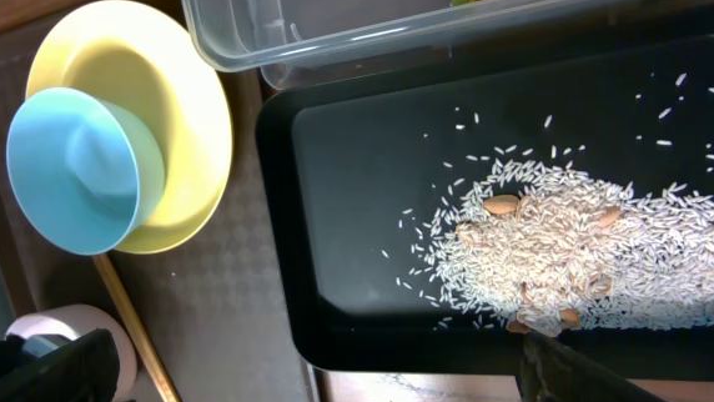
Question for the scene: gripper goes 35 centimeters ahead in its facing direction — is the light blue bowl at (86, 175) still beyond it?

No

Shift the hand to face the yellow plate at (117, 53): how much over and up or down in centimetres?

Left by 14.9 centimeters; up by 5.8 centimeters

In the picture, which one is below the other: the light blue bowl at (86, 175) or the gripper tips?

The gripper tips

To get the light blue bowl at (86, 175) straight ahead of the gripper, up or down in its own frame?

Down

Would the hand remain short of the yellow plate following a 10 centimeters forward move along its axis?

Yes

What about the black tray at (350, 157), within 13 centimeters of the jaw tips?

No

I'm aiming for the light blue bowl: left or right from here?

Left

